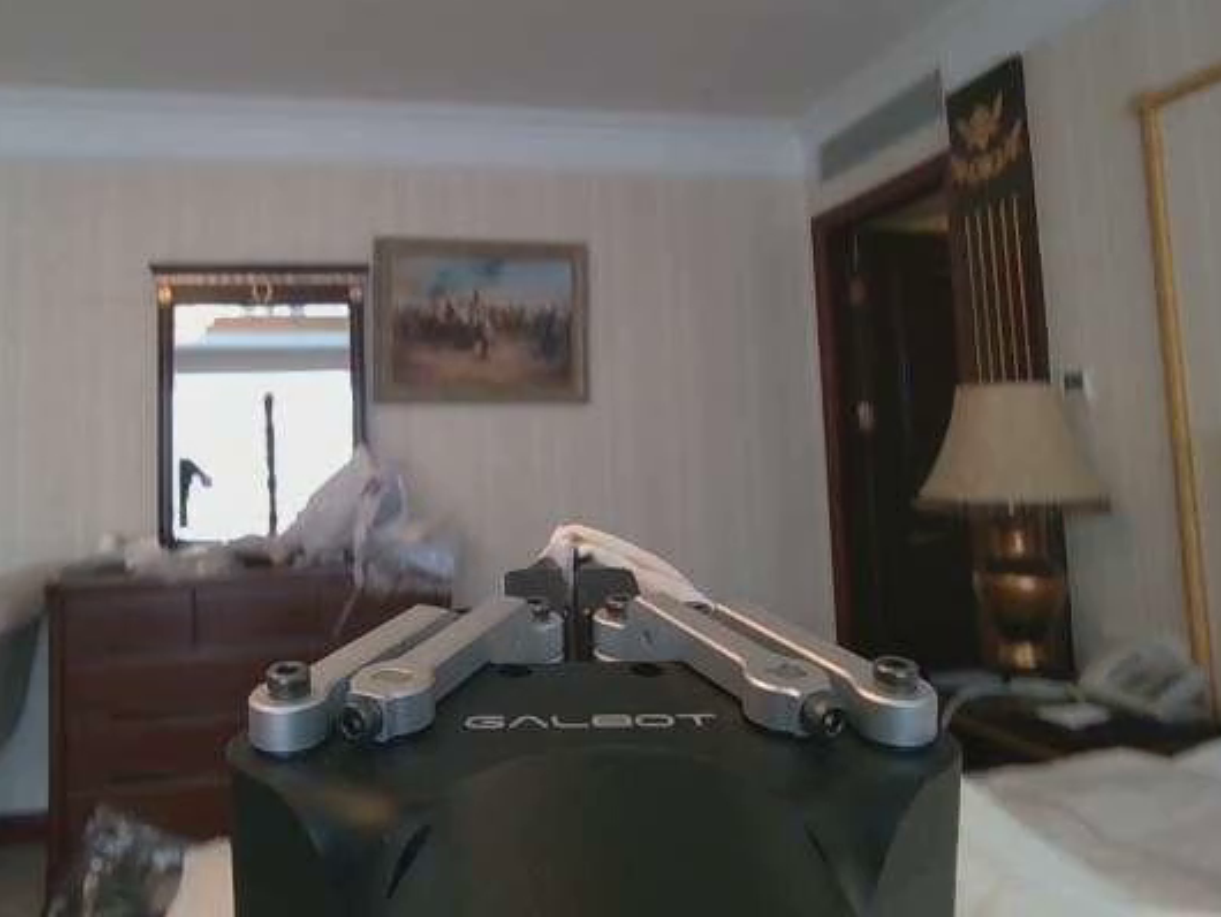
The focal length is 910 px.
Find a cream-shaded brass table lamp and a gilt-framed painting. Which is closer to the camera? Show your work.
Cream-shaded brass table lamp: at (1014, 505), depth ≈ 216.1 cm
Gilt-framed painting: at (480, 321), depth ≈ 335.8 cm
Depths: 216.1 < 335.8
Closer: cream-shaded brass table lamp
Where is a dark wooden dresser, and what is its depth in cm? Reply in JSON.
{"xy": [213, 676], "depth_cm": 260.9}
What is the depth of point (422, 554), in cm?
275.8
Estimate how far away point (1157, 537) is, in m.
2.135
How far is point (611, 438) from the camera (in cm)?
342.2
